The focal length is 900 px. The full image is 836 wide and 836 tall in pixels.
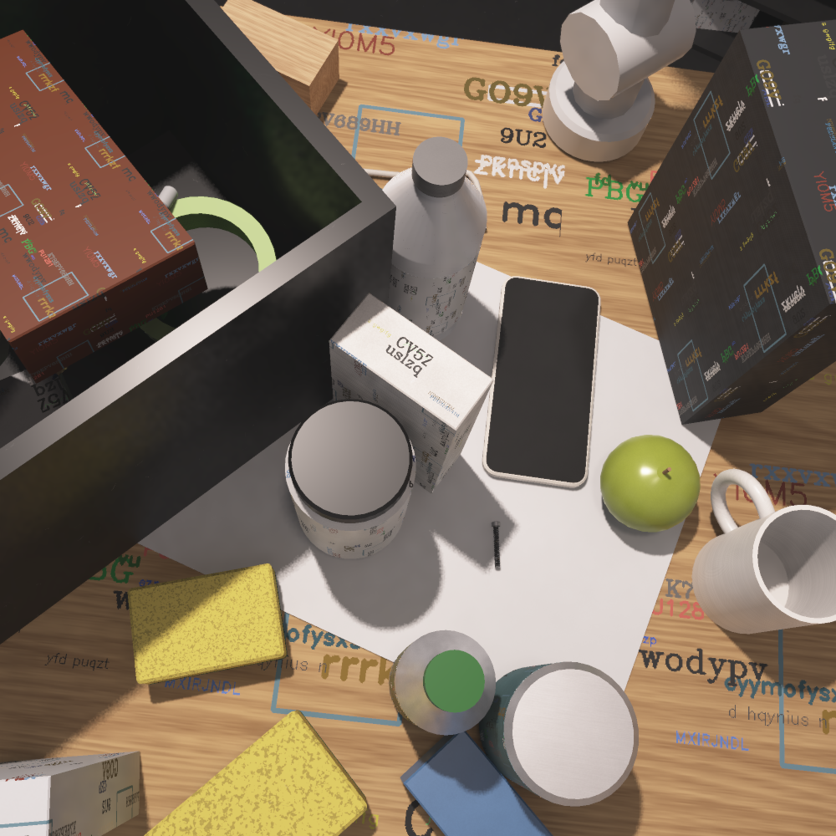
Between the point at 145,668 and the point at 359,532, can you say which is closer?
the point at 359,532

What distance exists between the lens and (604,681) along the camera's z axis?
19.43 inches

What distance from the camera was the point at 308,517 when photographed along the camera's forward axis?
506 millimetres

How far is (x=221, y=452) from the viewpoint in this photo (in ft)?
1.876

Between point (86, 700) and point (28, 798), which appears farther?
point (86, 700)

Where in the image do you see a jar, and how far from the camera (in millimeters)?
(350, 476), 489 millimeters

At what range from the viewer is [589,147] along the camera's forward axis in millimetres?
697

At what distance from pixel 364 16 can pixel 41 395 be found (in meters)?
1.287

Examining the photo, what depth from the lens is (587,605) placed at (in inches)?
24.20

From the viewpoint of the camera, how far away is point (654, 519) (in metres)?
0.587

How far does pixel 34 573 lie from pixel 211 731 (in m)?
0.154

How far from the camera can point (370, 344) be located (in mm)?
487

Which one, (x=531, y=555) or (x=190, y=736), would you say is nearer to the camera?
(x=190, y=736)

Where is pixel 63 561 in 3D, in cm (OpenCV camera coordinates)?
(-21.0, 8.5, 53.5)

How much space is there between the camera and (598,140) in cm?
68.8

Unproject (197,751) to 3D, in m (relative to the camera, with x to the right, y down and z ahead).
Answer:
(-0.140, 0.212, 0.573)

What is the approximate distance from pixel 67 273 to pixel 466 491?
0.312 metres

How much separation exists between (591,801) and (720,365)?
27.7 centimetres
